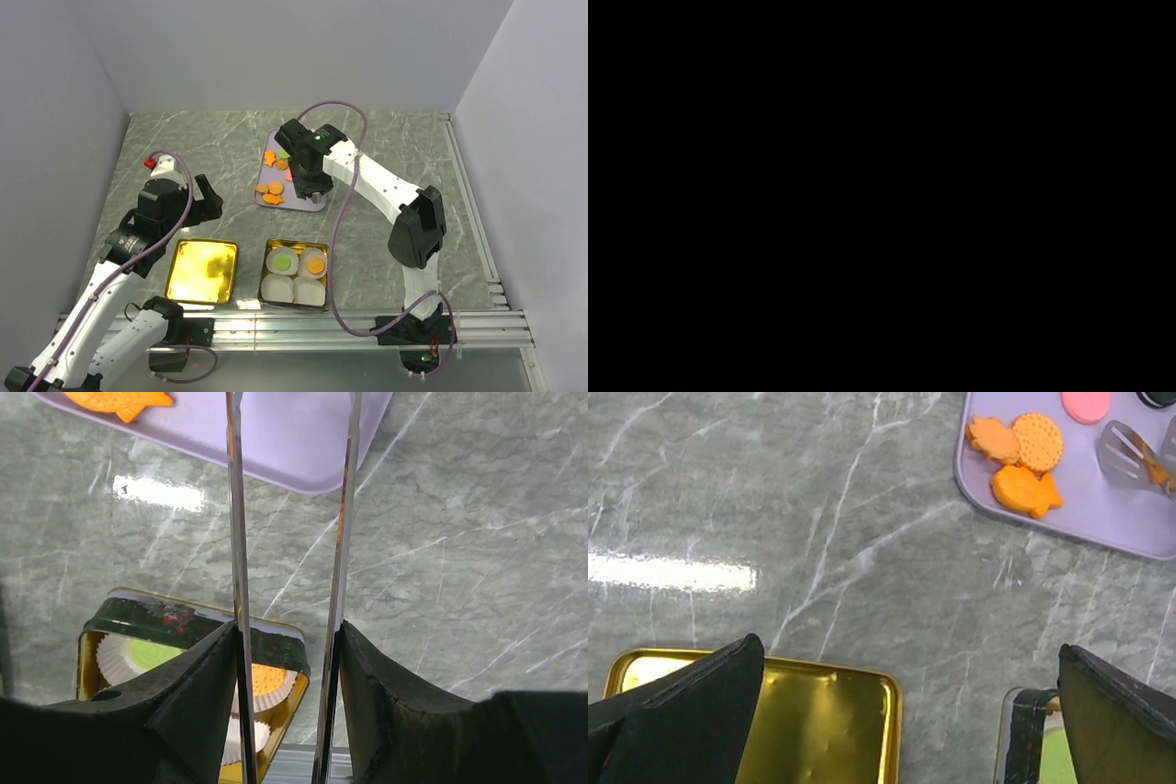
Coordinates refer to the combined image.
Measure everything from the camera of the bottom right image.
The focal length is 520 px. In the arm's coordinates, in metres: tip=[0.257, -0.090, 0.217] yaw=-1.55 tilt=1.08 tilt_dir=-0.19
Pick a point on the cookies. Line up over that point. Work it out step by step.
Cookies: at (1086, 396)
Going straight down, the gripper lands at: (812, 662)
Gap right in the picture ≈ 0.214 m
Gap up in the picture ≈ 0.223 m
Picture right, in the arm's axes = (cos(yaw), sin(yaw)) = (cos(-1.55), sin(-1.55)) = (0.021, -1.000)
Picture up, in the arm's axes = (-sin(yaw), cos(yaw)) = (1.000, 0.021)
Move = gap right · picture right + gap up · picture up = 0.214 · (0.021, -1.000) + 0.223 · (1.000, 0.021) = (0.227, -0.209) m
Goal = tip + move = (0.257, -0.090) + (0.227, -0.209) = (0.484, -0.299) m
Distance to move = √(0.227² + (-0.209)²) = 0.309 m
Lined up to begin with (within 0.02 m)? 0.309 ≥ 0.02, so no
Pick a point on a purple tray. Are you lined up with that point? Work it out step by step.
Purple tray: at (1090, 511)
Going straight down, the gripper lands at: (812, 662)
Gap right in the picture ≈ 0.220 m
Gap up in the picture ≈ 0.126 m
Picture right, in the arm's axes = (cos(yaw), sin(yaw)) = (cos(-1.55), sin(-1.55)) = (0.021, -1.000)
Picture up, in the arm's axes = (-sin(yaw), cos(yaw)) = (1.000, 0.021)
Move = gap right · picture right + gap up · picture up = 0.220 · (0.021, -1.000) + 0.126 · (1.000, 0.021) = (0.131, -0.217) m
Goal = tip + move = (0.257, -0.090) + (0.131, -0.217) = (0.388, -0.307) m
Distance to move = √(0.131² + (-0.217)²) = 0.253 m
Lined up (within 0.02 m)? 0.253 ≥ 0.02, so no
